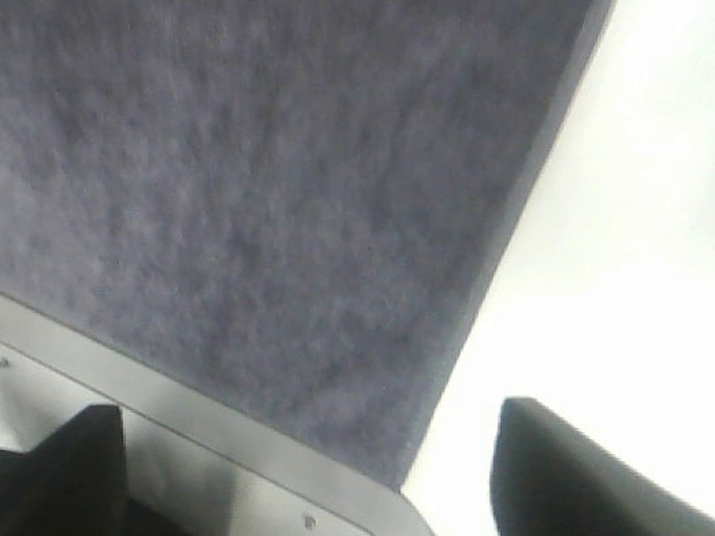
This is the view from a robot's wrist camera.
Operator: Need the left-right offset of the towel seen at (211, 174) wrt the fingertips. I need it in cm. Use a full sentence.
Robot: The left-right offset of the towel with respect to the end effector is 3.3 cm to the left.
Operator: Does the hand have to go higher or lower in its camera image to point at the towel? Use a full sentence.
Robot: Going by the hand-eye camera, the hand must shift toward the towel up.
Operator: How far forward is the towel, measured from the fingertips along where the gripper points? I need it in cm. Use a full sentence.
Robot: Along the gripper's pointing direction, the towel lies ahead of the fingertips by 15.8 cm.
